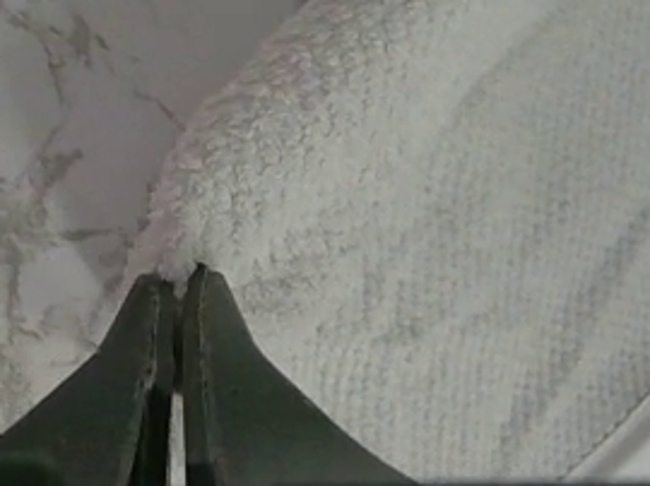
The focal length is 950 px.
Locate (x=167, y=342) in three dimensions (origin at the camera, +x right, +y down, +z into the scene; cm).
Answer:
(-1.9, 1.2, 11.2)

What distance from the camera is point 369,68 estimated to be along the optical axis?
17.7cm

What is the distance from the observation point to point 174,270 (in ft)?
0.50

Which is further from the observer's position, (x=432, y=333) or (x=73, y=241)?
(x=432, y=333)

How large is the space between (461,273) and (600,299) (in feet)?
0.19

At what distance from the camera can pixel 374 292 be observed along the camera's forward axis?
257 mm

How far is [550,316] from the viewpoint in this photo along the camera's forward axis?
29.8 cm

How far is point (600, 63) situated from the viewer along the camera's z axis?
0.918ft

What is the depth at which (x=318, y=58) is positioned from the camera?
16.7 centimetres

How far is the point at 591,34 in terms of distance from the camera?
0.27m

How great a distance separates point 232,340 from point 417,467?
18.8 cm

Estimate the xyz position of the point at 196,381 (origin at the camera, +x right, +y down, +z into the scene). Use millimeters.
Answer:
(-14, 15, 100)

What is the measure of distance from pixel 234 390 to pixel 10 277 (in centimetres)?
13.1

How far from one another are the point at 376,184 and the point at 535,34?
64 millimetres

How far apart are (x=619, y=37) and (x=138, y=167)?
0.484ft

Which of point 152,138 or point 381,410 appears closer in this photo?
point 152,138

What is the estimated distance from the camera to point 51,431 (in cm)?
8.4

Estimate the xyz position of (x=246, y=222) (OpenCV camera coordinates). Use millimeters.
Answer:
(-14, -4, 164)

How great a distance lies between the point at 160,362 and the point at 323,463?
3.1 centimetres

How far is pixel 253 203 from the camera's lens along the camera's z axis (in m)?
0.16
